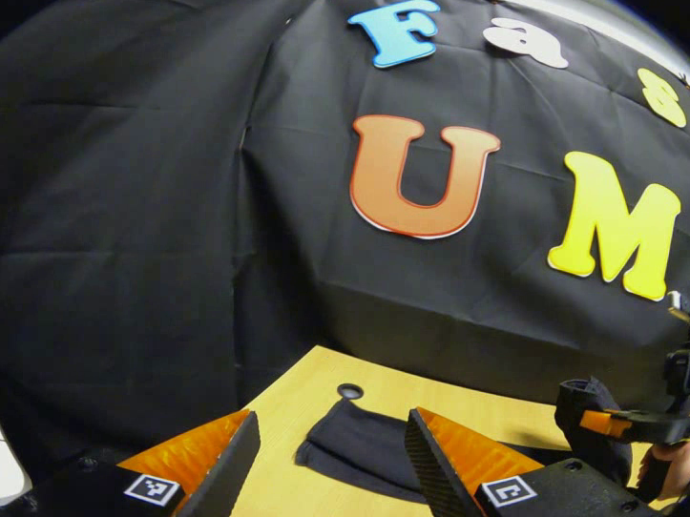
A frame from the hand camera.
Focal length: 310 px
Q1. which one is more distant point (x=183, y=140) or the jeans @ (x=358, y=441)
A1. Point (x=183, y=140) lies farther out.

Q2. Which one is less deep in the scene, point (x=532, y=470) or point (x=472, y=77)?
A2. Point (x=532, y=470) is closer.

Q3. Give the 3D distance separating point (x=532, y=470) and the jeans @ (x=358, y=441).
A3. Roughly 14.7 in in a straight line.

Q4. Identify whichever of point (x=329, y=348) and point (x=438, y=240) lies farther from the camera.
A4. Farther: point (x=329, y=348)

